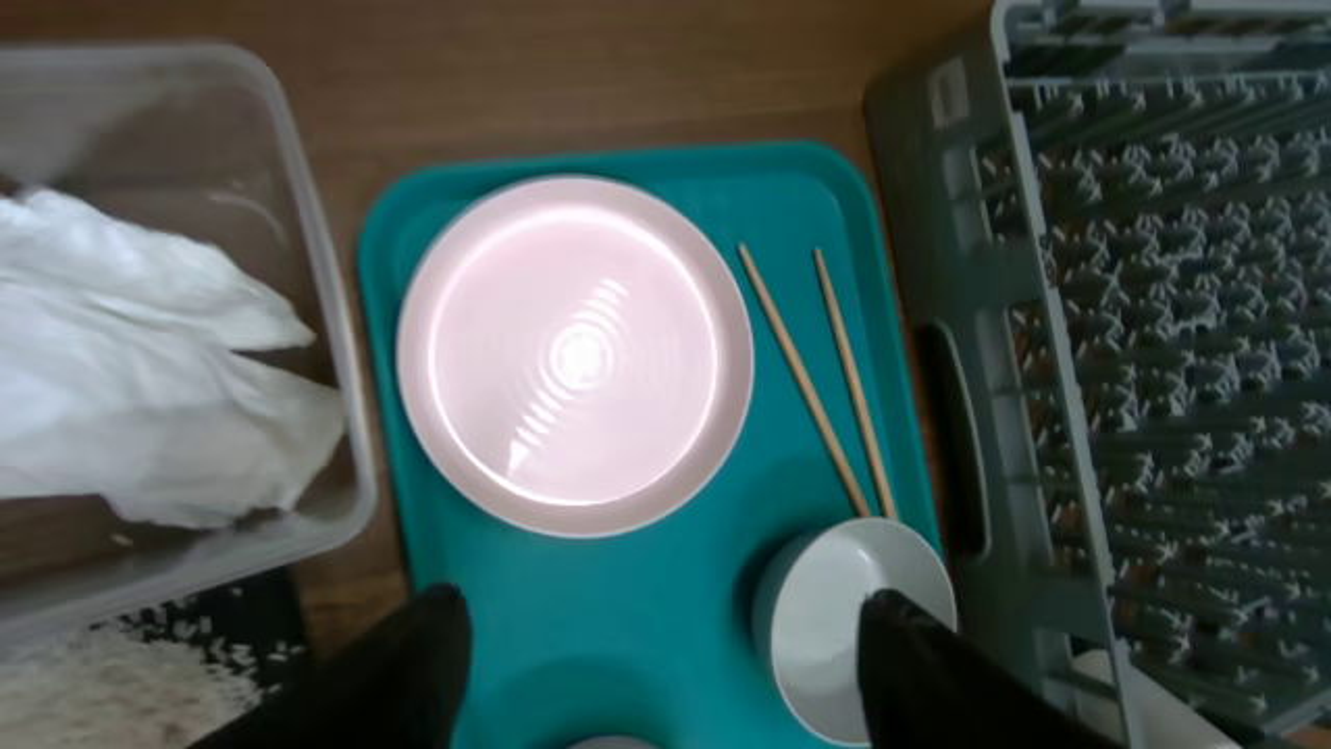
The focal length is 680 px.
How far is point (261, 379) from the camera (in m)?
0.299
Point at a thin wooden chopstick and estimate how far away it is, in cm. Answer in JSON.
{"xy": [755, 277], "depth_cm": 40.7}
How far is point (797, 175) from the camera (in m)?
0.428
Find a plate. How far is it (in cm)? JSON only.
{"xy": [575, 336], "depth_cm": 36.5}
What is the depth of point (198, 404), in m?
0.289
